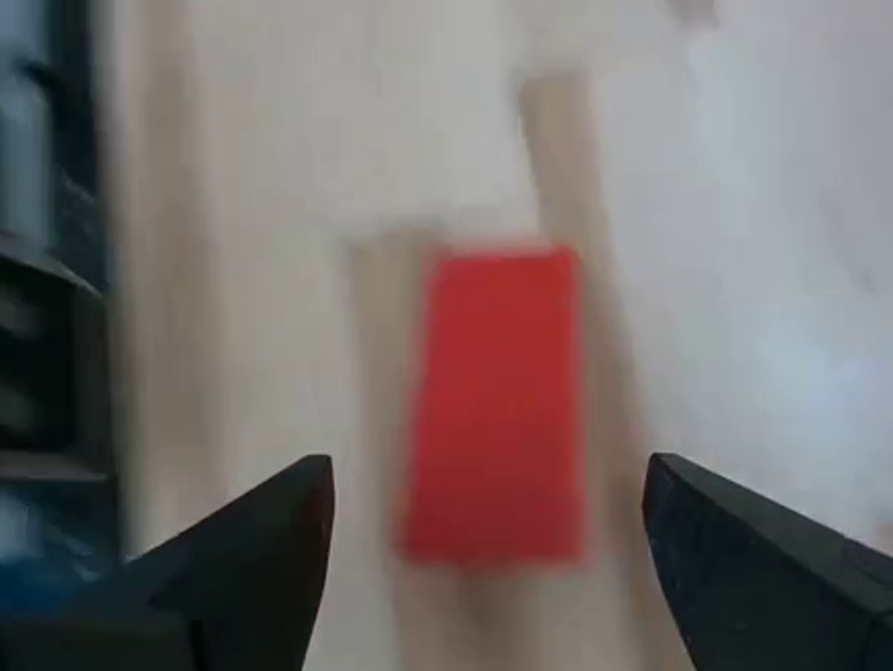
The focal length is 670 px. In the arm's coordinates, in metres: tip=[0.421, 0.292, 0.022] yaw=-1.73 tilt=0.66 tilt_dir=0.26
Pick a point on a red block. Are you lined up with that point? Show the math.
Red block: at (494, 398)
Spot straight below the gripper: (518, 492)
Gap right in the picture ≈ -0.002 m
Gap up in the picture ≈ 0.016 m
Picture right, in the arm's axes = (cos(yaw), sin(yaw)) = (cos(-1.73), sin(-1.73)) = (-0.159, -0.987)
Picture up, in the arm's axes = (-sin(yaw), cos(yaw)) = (0.987, -0.159)
Move = gap right * picture right + gap up * picture up = -0.002 * (-0.159, -0.987) + 0.016 * (0.987, -0.159) = (0.016, -0.001) m
Target = tip + move = (0.421, 0.292) + (0.016, -0.001) = (0.437, 0.291) m
Distance to move = sqrt(0.016^2 + (-0.001)^2) = 0.016 m
Lined up (within 0.02 m)? 0.016 < 0.02, so yes
